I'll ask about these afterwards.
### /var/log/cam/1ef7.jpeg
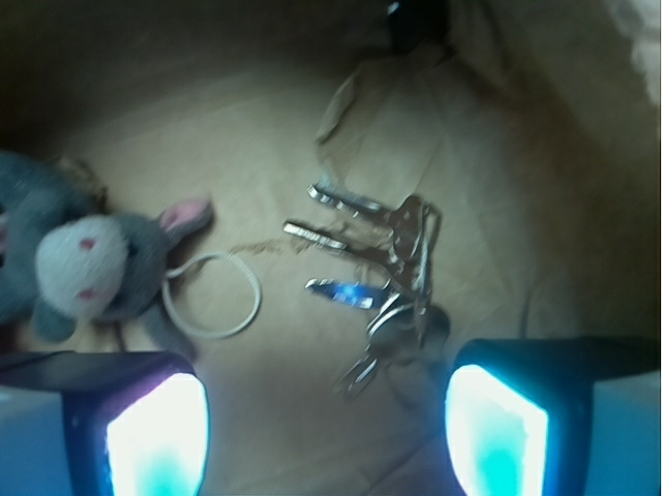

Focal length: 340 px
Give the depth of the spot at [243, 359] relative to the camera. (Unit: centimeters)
13.7

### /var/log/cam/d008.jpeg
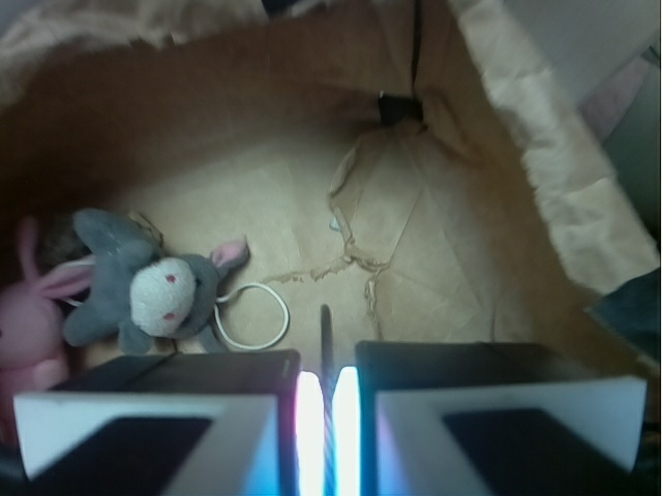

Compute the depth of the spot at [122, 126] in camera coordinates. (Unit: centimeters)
16.0

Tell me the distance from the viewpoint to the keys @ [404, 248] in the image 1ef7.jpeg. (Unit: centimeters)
14.1

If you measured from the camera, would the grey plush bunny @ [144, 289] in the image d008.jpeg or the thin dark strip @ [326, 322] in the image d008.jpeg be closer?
grey plush bunny

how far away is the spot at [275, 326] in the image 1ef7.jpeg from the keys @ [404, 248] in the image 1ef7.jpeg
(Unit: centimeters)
6.2

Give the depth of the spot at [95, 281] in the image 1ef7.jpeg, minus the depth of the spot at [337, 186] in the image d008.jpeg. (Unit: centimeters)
-8.1

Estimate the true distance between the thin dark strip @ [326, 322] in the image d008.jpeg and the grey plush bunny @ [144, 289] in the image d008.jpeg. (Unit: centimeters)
8.9

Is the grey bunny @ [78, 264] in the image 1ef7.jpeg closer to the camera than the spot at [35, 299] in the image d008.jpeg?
Yes.

